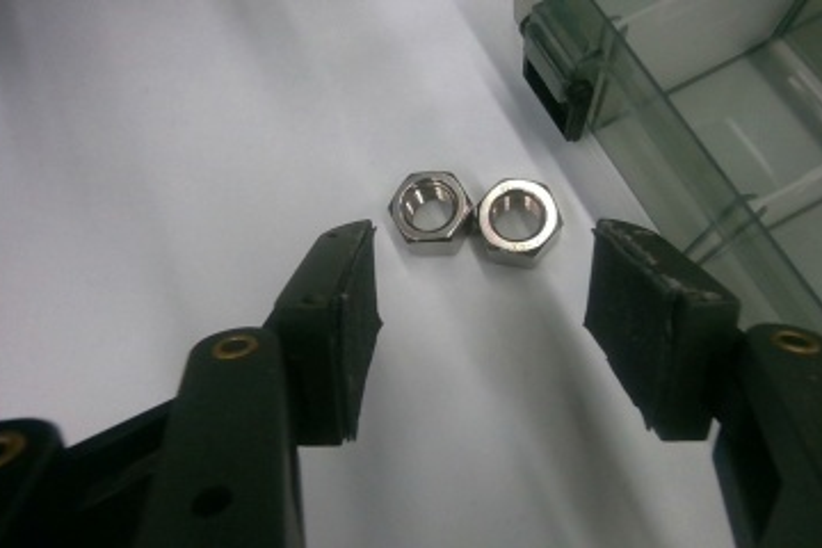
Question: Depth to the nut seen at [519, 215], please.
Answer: Approx. 14.1 centimeters

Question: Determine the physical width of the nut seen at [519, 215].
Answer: Approx. 2.1 centimeters

